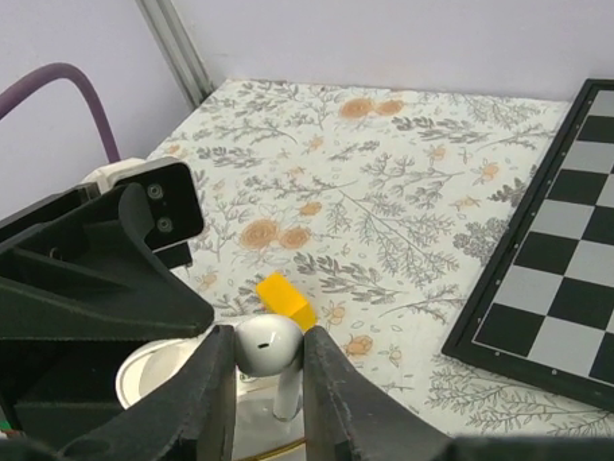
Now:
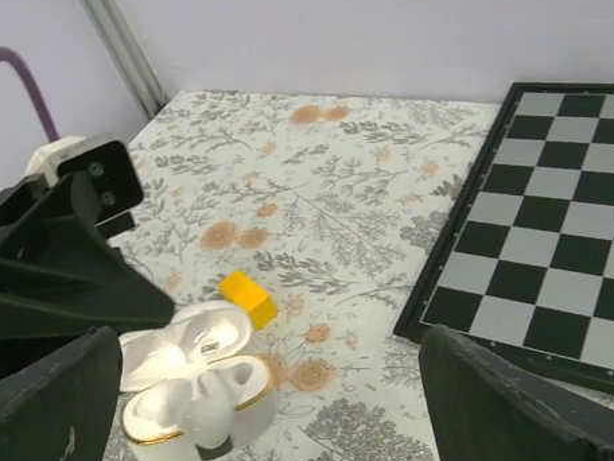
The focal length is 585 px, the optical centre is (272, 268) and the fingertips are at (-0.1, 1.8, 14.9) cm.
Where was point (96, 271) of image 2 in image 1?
[130, 274]
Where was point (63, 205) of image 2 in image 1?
[109, 212]
